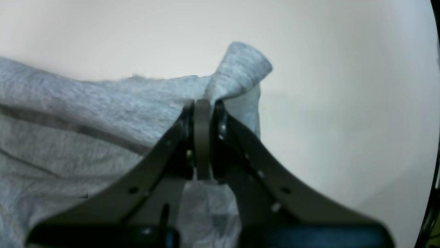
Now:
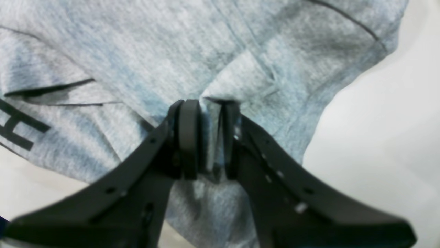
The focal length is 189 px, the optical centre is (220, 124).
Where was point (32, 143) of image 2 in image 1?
out of view
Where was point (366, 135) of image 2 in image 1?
out of view
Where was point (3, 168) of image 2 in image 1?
out of view
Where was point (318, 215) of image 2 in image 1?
on the gripper
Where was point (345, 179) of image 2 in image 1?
out of view
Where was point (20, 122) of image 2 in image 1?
out of view
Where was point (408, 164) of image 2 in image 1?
out of view
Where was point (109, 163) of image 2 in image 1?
out of view
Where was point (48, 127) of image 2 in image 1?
out of view
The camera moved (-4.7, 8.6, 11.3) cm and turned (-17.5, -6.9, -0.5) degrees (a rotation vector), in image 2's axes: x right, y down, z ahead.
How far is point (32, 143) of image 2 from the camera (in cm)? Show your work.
In image 1: out of view, so can't triangulate
Depth by eye: about 11.4 cm
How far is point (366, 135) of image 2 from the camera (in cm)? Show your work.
In image 1: out of view, so can't triangulate
Depth by eye: about 15.0 cm
